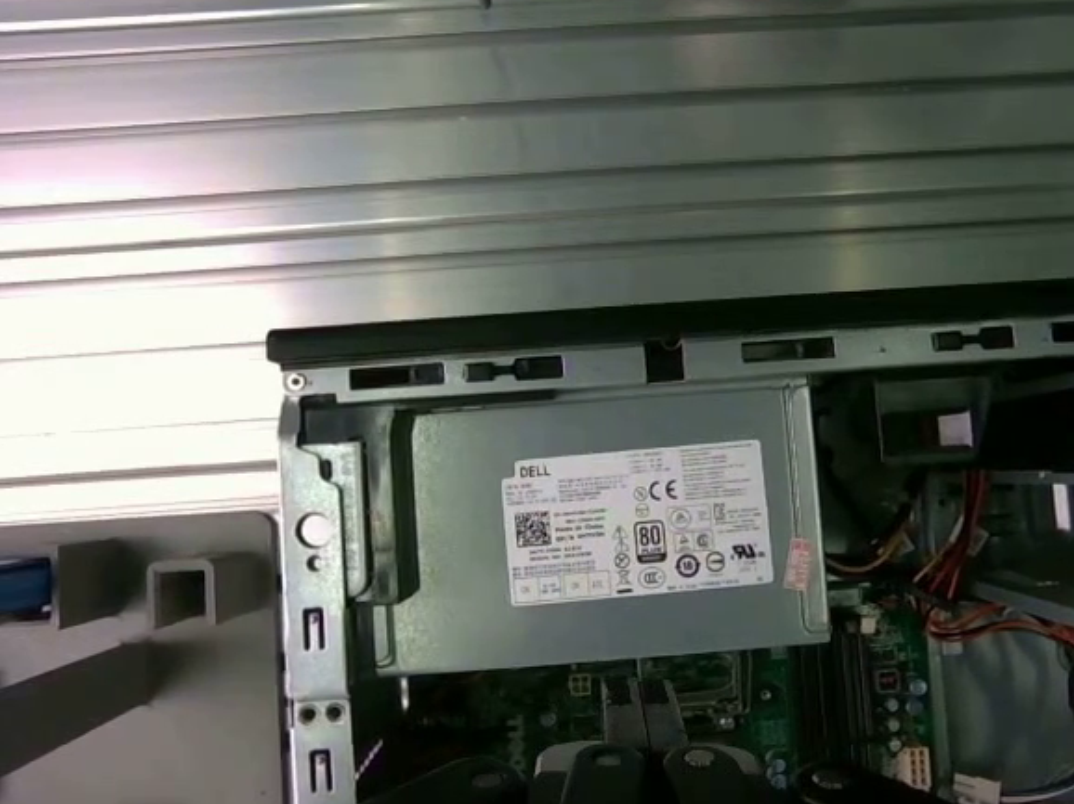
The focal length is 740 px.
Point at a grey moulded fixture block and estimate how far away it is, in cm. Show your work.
Pixel: (216, 589)
Endpoints: (148, 594), (261, 587)
Apparent span = sqrt((261 - 148)^2 + (594 - 587)^2) = 113 px
Physical span: about 5.0 cm
Depth = focal length * physical span / apparent span = 740 * 5.0 / 113 = 32.7 cm
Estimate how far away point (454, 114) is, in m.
0.385
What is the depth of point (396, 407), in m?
0.211
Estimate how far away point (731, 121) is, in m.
0.388
